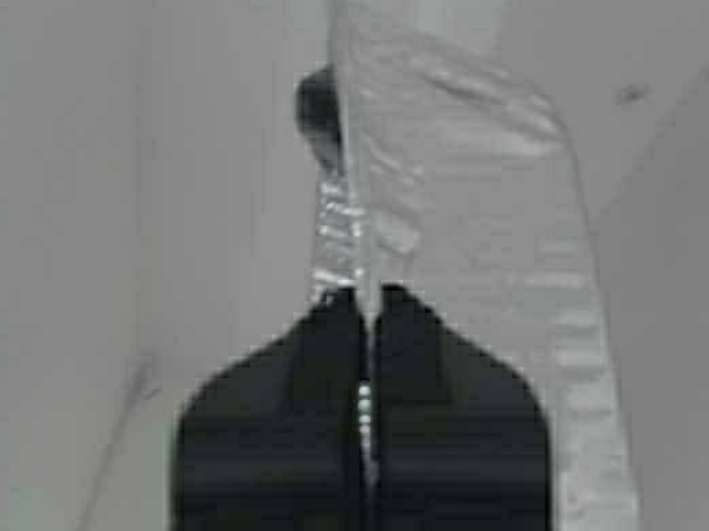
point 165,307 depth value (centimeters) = 72.3
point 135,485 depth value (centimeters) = 71.8
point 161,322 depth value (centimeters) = 73.7
